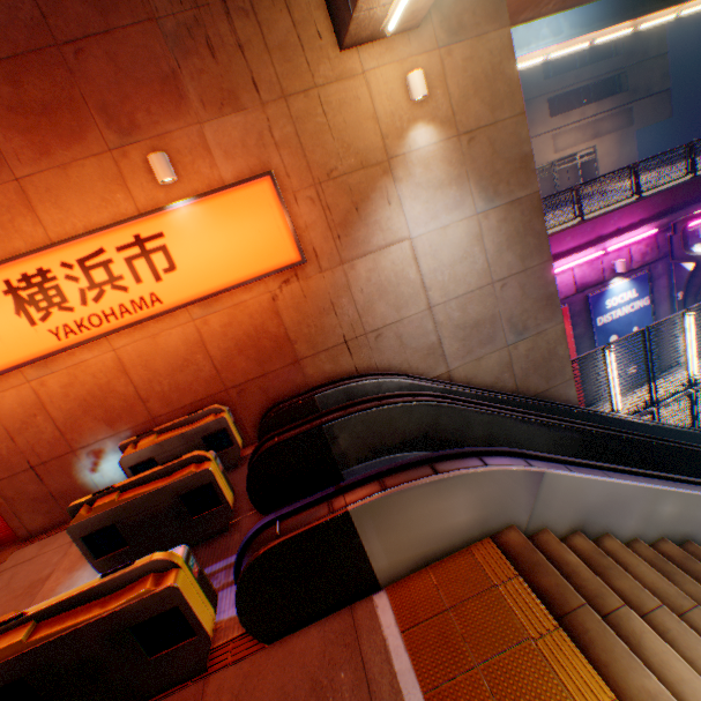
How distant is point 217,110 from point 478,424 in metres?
6.77

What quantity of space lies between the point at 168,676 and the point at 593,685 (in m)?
3.57

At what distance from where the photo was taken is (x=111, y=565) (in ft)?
16.9

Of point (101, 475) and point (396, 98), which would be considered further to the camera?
point (101, 475)

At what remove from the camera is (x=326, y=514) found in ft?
11.6

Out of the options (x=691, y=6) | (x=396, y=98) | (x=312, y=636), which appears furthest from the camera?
(x=691, y=6)

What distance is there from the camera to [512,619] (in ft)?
10.0

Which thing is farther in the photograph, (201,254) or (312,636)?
(201,254)

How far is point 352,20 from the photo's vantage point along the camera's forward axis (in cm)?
555

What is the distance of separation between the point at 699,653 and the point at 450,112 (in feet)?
26.5

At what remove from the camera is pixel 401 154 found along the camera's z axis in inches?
276

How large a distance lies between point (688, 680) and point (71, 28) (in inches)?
402

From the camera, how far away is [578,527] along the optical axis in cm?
410

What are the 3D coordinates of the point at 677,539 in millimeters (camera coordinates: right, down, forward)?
(3997, 2312, 4494)

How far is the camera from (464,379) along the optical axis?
8.43m

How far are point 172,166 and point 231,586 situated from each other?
6.42 metres

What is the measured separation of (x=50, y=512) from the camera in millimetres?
7226

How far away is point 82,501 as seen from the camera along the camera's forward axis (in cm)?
507

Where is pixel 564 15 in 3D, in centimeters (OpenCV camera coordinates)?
(912, -1428, 1560)

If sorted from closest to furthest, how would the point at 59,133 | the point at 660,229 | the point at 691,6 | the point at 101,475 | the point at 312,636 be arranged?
1. the point at 312,636
2. the point at 59,133
3. the point at 101,475
4. the point at 660,229
5. the point at 691,6

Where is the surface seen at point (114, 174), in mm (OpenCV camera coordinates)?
(-3915, -2923, 6167)

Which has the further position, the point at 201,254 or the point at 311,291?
the point at 311,291

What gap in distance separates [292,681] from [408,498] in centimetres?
181
